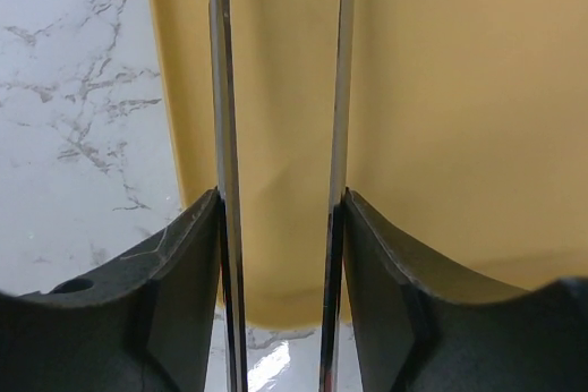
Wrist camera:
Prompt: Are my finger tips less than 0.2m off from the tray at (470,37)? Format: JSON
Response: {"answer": true}

